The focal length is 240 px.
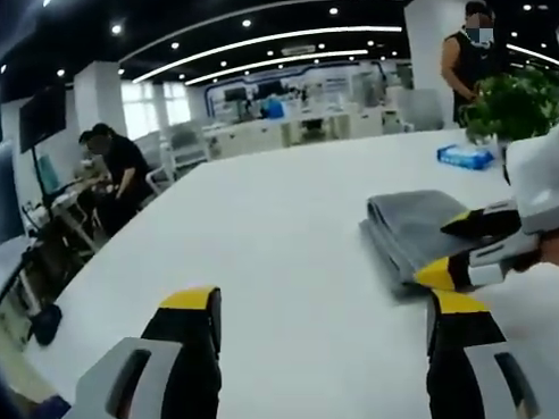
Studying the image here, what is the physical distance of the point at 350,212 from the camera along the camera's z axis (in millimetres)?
449

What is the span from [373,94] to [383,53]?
2909 mm

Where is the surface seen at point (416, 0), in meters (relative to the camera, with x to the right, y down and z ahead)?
(2.106, -3.491, 2.358)

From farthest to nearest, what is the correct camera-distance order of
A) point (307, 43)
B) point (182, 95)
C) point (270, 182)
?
1. point (182, 95)
2. point (307, 43)
3. point (270, 182)

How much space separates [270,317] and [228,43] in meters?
5.476

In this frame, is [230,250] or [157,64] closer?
[230,250]

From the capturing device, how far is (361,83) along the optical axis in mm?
3102

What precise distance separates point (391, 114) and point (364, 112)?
501 mm

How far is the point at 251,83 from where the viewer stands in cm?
535.5

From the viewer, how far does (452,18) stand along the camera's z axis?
6.096ft

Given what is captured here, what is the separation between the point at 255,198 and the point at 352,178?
0.260 meters

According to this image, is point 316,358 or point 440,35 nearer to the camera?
point 316,358

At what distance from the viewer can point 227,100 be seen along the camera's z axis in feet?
17.324

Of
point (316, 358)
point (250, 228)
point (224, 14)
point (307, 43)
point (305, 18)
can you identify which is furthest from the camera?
point (307, 43)

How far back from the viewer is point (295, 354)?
0.685 feet

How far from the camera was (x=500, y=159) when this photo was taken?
1.716ft

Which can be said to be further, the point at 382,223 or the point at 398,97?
the point at 398,97

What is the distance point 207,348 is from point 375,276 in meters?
0.259

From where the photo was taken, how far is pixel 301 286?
300 mm

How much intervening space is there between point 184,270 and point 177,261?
3.9 centimetres

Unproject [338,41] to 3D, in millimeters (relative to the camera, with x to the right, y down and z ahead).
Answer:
(1243, -3989, 4594)

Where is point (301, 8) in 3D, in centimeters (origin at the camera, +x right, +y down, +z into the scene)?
(22.2, -351.8, 315.1)

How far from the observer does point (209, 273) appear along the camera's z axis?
36.2 cm
